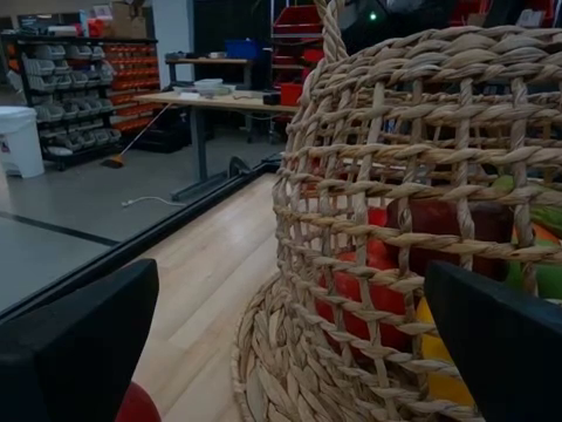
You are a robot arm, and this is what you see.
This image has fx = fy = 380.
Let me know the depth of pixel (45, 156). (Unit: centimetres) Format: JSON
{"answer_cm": 366.3}
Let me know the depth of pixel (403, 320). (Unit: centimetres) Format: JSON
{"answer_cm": 19.5}
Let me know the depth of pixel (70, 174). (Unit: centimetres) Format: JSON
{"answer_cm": 366.3}
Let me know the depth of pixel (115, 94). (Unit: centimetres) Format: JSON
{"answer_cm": 414.8}
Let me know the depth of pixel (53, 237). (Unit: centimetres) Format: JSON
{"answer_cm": 243.4}
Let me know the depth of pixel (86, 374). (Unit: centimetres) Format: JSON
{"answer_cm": 6.8}
